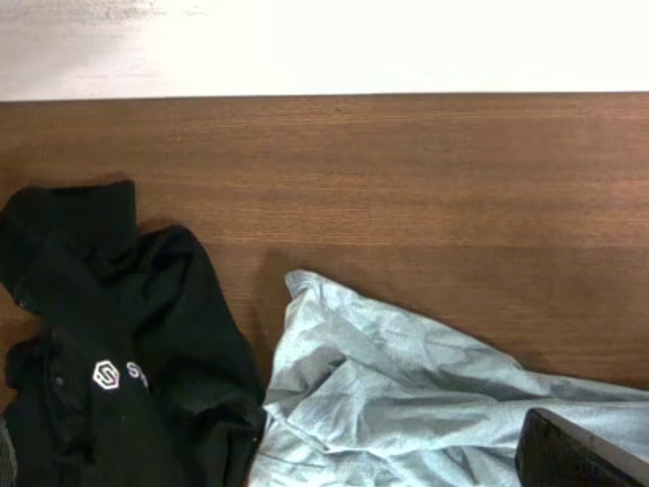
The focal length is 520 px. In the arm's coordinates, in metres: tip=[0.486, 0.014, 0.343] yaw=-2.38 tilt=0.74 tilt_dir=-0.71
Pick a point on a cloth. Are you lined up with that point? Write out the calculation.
Cloth: pixel (134, 415)
Spot straight below the gripper: (304, 413)
Error right in the image ≈ -0.124 m
Error up in the image ≈ -0.002 m
Image right, in the arm's axes = (cos(yaw), sin(yaw)) = (cos(-2.38), sin(-2.38)) = (-0.724, -0.690)
Image up, in the arm's axes = (-sin(yaw), cos(yaw)) = (0.690, -0.724)
Move = error right · image right + error up · image up = -0.124 · (-0.724, -0.690) + (-0.002) · (0.690, -0.724) = (0.088, 0.087) m
Target = tip + move = (0.486, 0.014) + (0.088, 0.087) = (0.574, 0.101) m
Length of the move = √(0.088² + 0.087²) = 0.124 m
Lined up (within 0.02 m)? 0.124 ≥ 0.02, so no
